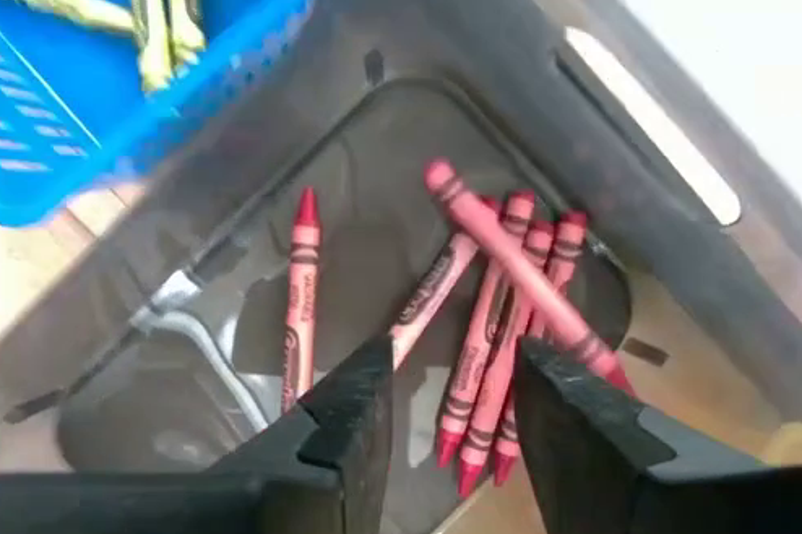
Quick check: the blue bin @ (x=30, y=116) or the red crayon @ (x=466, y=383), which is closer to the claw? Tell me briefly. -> Looks like the red crayon.
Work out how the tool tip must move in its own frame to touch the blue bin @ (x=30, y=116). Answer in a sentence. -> Measured from the fingertips in the gripper's own frame, the blue bin @ (x=30, y=116) lies 11.6 cm to the left, 4.6 cm up and 5.5 cm forward.
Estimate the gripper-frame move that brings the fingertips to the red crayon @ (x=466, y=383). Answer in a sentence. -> Shift 0.6 cm to the right, 3.6 cm down and 5.0 cm forward.
